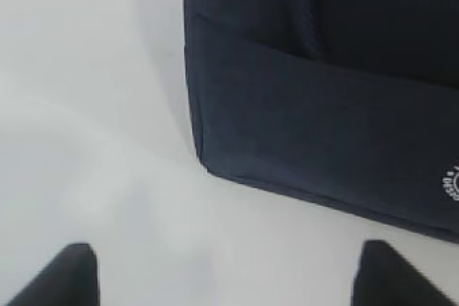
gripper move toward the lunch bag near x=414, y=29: Right 8.0cm; up 0.7cm; forward 16.7cm.
